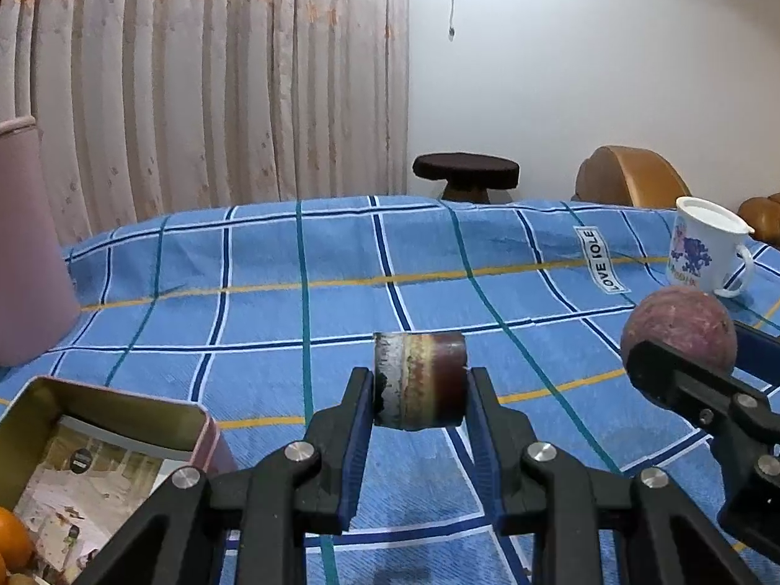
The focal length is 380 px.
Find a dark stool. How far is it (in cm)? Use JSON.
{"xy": [465, 170], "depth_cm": 198.1}
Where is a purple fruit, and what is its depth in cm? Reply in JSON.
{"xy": [680, 326], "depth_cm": 11.0}
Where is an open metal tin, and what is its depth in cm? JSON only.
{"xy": [121, 403], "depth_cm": 14.8}
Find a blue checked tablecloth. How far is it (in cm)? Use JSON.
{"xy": [301, 263], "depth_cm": 34.9}
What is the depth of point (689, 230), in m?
0.334
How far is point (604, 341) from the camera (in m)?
0.281
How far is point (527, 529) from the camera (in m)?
0.066
